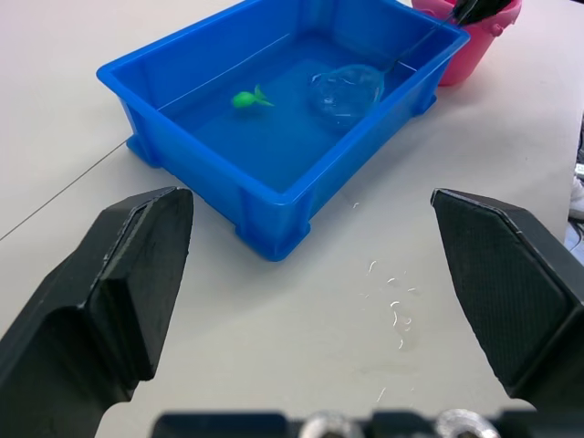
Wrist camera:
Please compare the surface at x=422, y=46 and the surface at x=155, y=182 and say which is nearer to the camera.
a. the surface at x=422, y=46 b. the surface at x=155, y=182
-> b
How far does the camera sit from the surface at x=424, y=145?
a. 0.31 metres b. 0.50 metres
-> a
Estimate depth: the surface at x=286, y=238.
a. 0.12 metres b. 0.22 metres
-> b
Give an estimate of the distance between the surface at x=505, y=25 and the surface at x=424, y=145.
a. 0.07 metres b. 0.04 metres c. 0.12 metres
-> c
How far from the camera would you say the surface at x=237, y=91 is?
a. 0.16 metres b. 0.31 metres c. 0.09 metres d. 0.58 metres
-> b
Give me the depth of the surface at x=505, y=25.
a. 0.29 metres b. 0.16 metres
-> a
